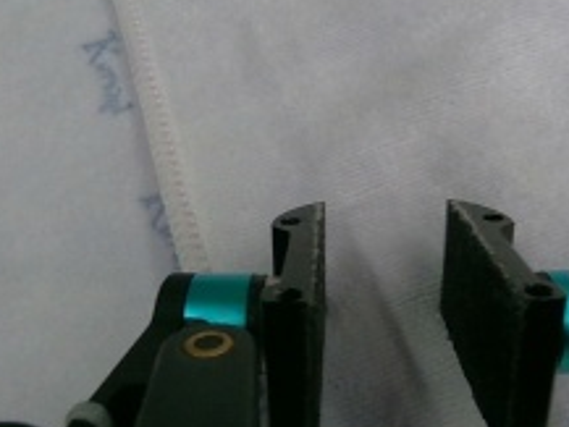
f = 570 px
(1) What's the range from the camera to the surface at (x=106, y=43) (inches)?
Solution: 7.1 in
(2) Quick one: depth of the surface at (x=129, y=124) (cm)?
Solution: 16.8 cm
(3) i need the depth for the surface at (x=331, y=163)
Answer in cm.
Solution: 15.6 cm
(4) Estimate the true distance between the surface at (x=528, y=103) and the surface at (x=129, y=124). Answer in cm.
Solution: 11.2 cm
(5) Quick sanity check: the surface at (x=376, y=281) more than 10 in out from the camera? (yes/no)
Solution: No
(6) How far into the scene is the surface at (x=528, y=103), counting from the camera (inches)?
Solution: 6.1 in
